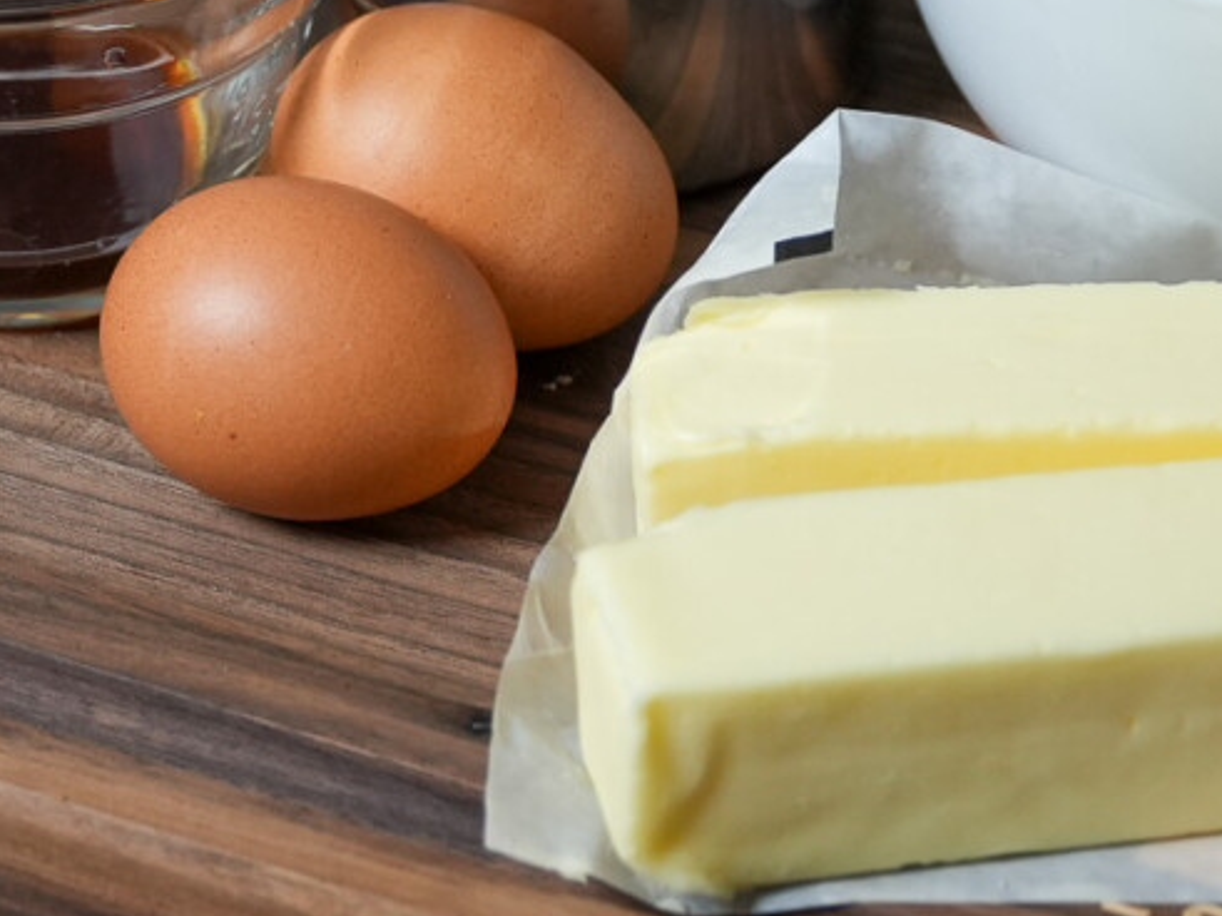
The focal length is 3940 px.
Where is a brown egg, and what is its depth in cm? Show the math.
Pixel: (307, 349)
Edges: (110, 299), (511, 406)
Size in pixels = √((511 - 110)² + (406 - 299)²) = 415 px
True size ≈ 5.0 cm
Distance = focal length × true size / size in pixels = 3940 × 5.0 / 415 = 47.5 cm
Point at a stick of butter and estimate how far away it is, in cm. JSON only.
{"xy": [1086, 658], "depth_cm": 43.7}
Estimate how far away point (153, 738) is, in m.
0.46
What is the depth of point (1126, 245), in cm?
51.7
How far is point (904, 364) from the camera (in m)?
0.47
